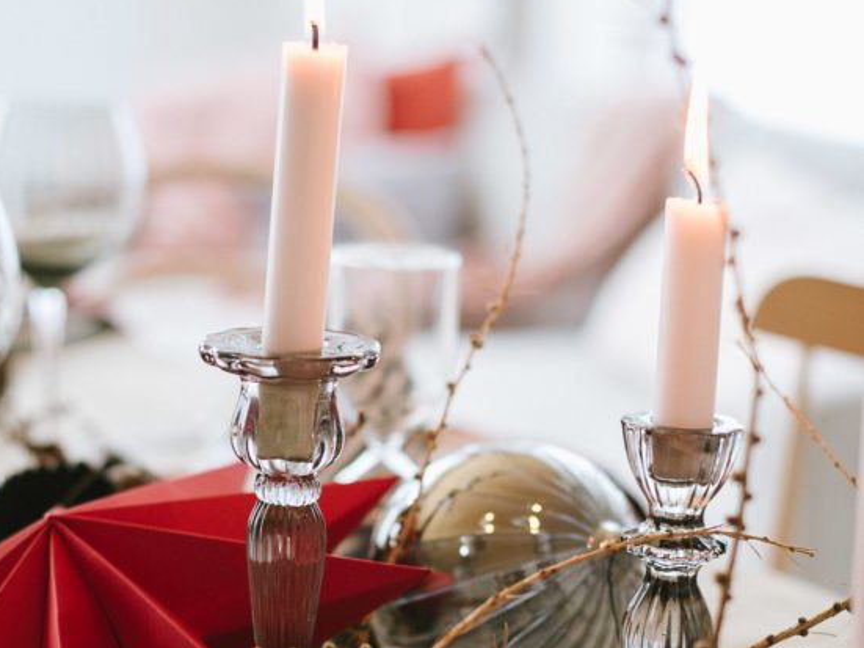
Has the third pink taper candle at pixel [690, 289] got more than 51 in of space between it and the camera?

No

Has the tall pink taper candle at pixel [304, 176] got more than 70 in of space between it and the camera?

No

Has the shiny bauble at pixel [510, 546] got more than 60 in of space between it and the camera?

No

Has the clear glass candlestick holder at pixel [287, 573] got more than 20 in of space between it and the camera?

Yes

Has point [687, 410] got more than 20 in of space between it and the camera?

Yes

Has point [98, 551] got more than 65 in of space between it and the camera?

No

